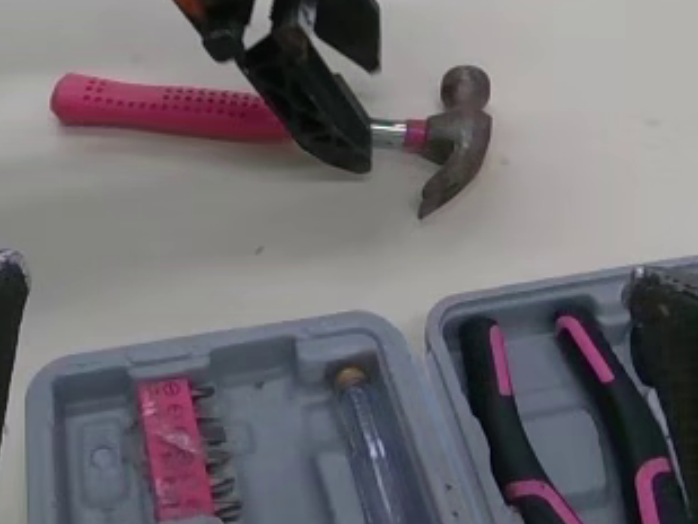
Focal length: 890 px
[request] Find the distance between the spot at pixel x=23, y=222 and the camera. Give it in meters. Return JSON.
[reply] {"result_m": 0.325}
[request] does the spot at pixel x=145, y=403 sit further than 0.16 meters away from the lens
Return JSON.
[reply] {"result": true}
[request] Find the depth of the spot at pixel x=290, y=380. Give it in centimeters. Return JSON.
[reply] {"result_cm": 28.1}
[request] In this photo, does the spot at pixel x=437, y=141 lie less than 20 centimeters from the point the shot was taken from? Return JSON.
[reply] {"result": false}
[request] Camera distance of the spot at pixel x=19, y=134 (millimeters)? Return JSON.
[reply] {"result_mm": 354}
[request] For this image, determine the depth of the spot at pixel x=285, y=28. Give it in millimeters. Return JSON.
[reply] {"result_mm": 289}
